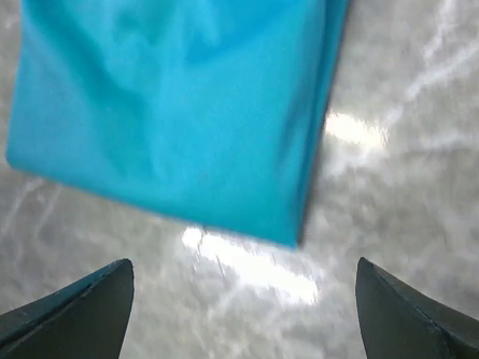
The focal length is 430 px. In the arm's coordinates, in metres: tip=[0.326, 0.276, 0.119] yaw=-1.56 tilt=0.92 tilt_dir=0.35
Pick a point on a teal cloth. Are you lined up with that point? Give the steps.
Teal cloth: at (173, 81)
Where the gripper would land if lowered straight down: (322, 247)
Error right in the image ~ -0.089 m
Error up in the image ~ 0.101 m
Image right, in the arm's axes = (cos(yaw), sin(yaw)) = (cos(-1.56), sin(-1.56)) = (0.011, -1.000)
Image up, in the arm's axes = (-sin(yaw), cos(yaw)) = (1.000, 0.011)
Move = error right * image right + error up * image up = -0.089 * (0.011, -1.000) + 0.101 * (1.000, 0.011) = (0.100, 0.090) m
New position = tip + move = (0.326, 0.276) + (0.100, 0.090) = (0.426, 0.366) m
Length of the move = sqrt(0.100**2 + 0.090**2) = 0.135 m
Lined up (within 0.02 m)? 0.135 >= 0.02, so no
